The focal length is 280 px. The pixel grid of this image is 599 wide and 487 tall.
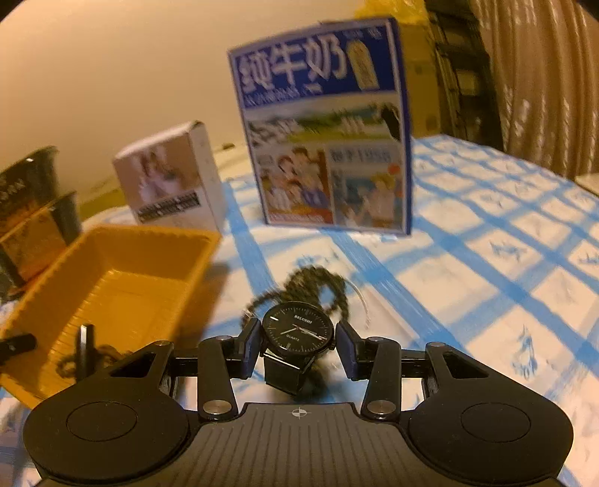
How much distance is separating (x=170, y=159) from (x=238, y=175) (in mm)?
393

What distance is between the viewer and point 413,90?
0.695m

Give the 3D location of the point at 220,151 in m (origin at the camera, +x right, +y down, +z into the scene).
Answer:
(-0.320, -0.441, 1.069)

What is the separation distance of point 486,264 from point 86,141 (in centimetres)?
138.5

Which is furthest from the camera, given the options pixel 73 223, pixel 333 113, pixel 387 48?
pixel 73 223

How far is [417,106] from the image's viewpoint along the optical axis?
0.731 m

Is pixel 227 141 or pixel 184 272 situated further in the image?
pixel 227 141

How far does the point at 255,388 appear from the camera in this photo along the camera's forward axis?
8.17 inches

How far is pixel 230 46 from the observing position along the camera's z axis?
2.946 ft

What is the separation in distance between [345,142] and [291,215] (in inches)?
5.60

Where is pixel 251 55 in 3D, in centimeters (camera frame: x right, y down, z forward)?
(-6.2, -26.6, 29.2)

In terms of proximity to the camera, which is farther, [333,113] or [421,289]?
[333,113]

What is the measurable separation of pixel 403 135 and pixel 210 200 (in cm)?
28.7

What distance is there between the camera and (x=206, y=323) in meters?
0.281

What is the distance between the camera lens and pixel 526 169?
19.60 inches

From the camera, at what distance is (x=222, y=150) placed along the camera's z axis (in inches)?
43.12

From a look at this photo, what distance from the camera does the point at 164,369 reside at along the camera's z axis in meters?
0.070

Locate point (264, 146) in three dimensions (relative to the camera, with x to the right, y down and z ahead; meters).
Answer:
(-0.047, -0.156, 0.368)

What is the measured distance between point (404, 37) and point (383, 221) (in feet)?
2.253

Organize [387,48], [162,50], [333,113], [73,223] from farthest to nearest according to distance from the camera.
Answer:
[162,50] > [73,223] > [333,113] > [387,48]

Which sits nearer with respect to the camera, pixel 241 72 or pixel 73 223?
pixel 241 72

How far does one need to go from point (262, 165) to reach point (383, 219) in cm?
18.5

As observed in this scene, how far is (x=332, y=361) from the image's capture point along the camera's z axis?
0.712ft
